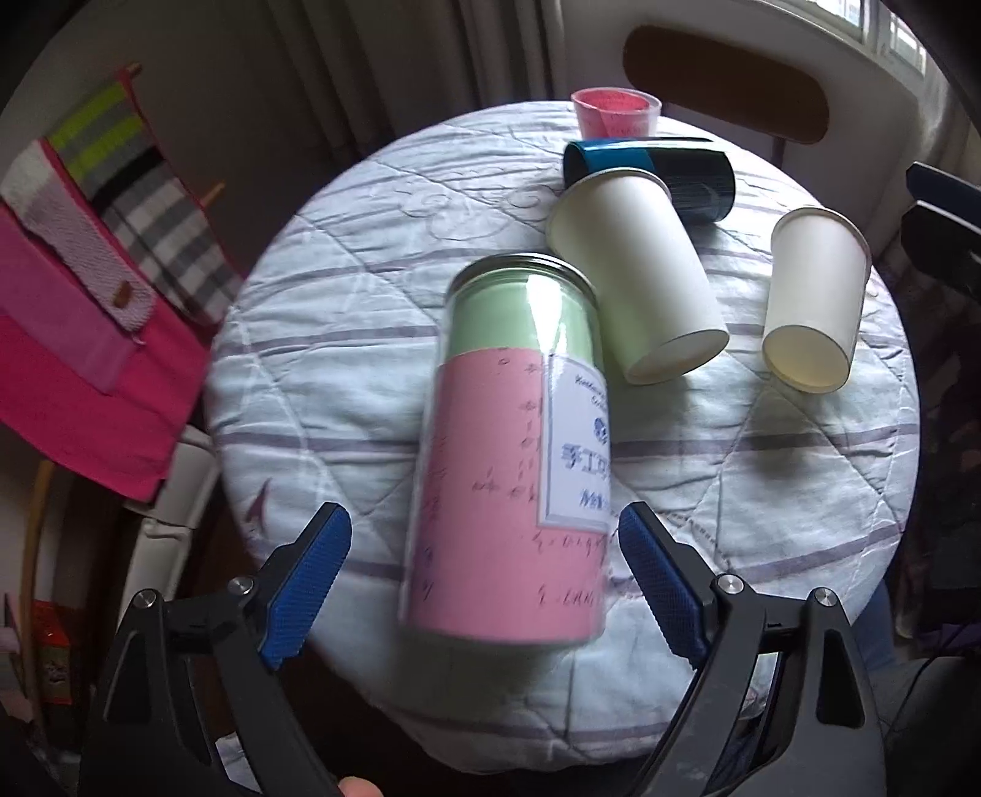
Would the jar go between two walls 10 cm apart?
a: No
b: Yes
b: Yes
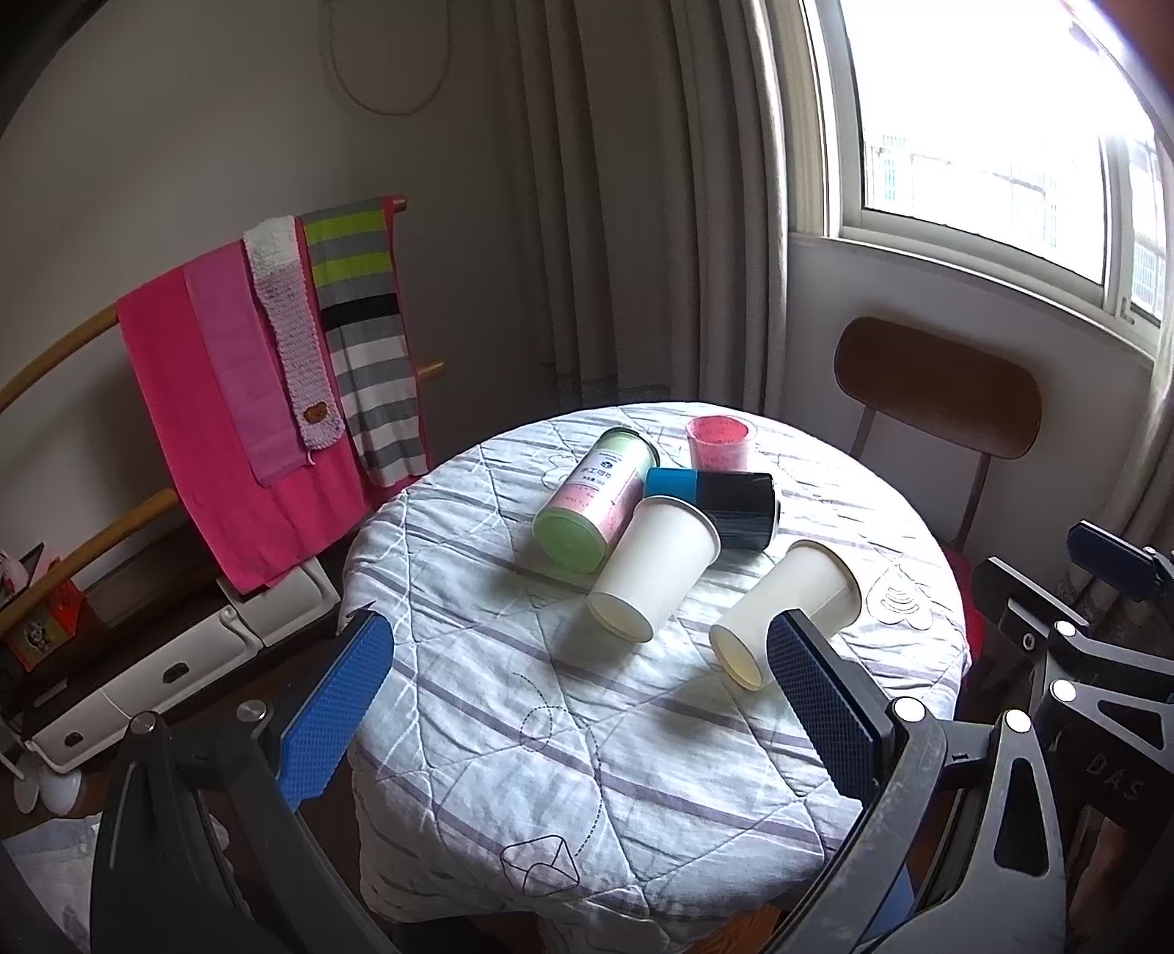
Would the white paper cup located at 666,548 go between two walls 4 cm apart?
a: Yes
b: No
b: No
